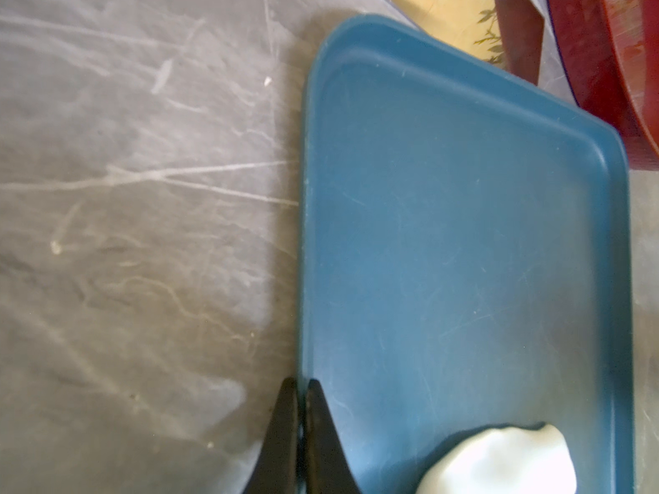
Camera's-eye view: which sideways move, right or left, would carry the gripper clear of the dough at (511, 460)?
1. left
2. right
1
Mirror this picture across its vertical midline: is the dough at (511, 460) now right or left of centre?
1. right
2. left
2
